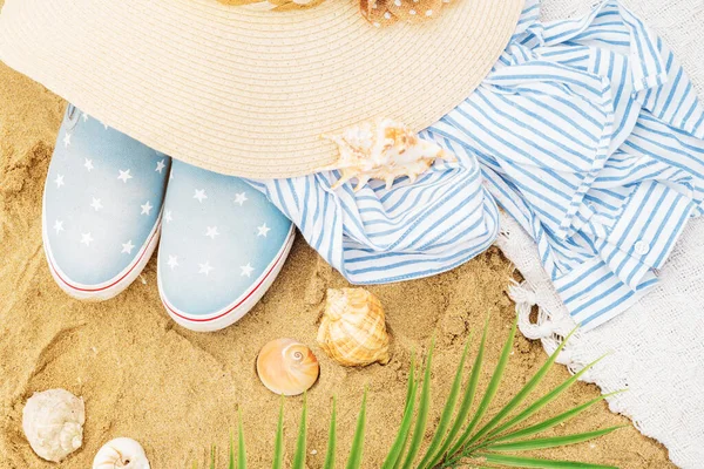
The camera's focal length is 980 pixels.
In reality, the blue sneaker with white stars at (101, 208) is 9 cm wide.
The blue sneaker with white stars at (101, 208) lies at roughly 76 cm from the camera.
